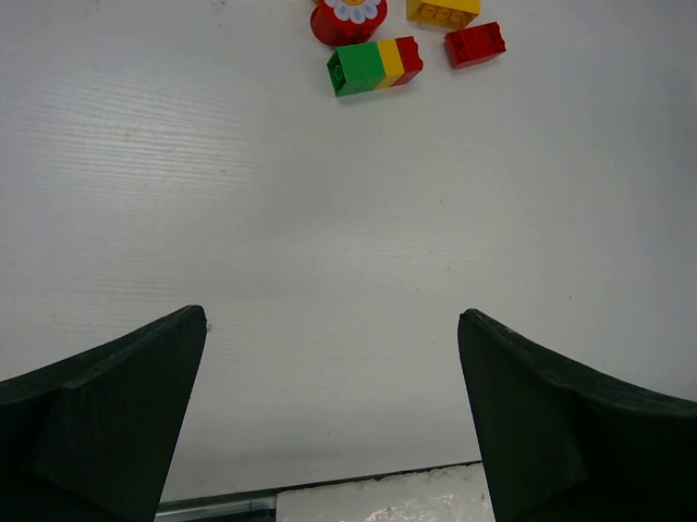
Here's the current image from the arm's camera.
Question: Give the 3D distance separating pixel <672, 234> and pixel <376, 246>.
[1] 4 inches
[2] 16 inches
[3] 8 inches
Answer: [2] 16 inches

Question: Give the 3D distance separating pixel <173, 504> and pixel <622, 319>.
[1] 20 inches
[2] 38 inches
Answer: [1] 20 inches

Question: Give the 3D distance separating pixel <616, 392> and pixel <549, 261>.
[1] 72 inches
[2] 35 inches
[3] 17 inches
[4] 8 inches
Answer: [3] 17 inches

Question: Estimate the camera's range to pixel <672, 234>.
[1] 21 inches
[2] 12 inches
Answer: [1] 21 inches

Question: Estimate depth: pixel <616, 392>.
[1] 3 inches
[2] 4 inches
[3] 2 inches
Answer: [1] 3 inches

